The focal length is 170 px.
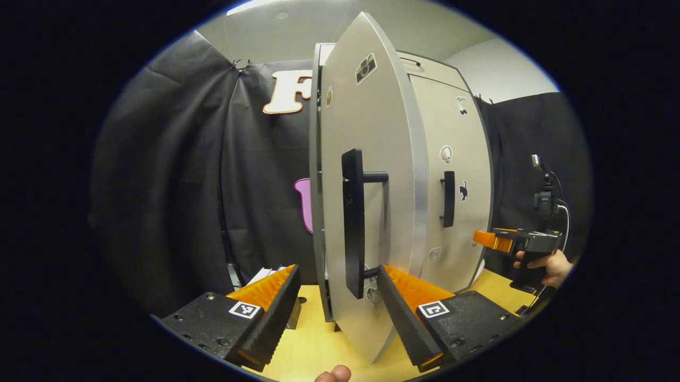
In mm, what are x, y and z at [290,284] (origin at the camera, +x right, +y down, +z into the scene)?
(-37, 79, 109)

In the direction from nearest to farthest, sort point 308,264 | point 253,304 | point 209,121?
point 253,304
point 209,121
point 308,264

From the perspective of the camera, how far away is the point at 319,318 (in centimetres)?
48.7

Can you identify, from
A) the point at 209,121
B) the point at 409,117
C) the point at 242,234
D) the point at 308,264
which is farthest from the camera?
the point at 308,264

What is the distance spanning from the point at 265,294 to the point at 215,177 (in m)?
0.626

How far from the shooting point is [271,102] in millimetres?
609

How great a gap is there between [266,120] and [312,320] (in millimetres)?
963

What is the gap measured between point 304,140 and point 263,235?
1.645 feet

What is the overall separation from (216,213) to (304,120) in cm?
57.0

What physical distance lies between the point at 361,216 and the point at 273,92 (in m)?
0.796

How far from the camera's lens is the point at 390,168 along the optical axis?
14.0 cm

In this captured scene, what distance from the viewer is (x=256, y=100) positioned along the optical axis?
61.5cm

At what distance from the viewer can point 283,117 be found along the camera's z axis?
0.653m

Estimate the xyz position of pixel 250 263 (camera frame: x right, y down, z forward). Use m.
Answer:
(-0.396, 0.357, 0.625)

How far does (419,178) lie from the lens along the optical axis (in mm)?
114

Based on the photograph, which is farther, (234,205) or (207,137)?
(234,205)

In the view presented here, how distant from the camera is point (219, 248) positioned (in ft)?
1.695

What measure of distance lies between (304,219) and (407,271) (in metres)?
0.623

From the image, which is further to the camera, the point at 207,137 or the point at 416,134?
the point at 207,137

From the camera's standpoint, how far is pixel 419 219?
0.114 metres

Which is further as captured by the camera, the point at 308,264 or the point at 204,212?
the point at 308,264

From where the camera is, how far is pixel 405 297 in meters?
0.085

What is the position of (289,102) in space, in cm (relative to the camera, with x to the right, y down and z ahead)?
(-21.8, -45.7, 62.7)
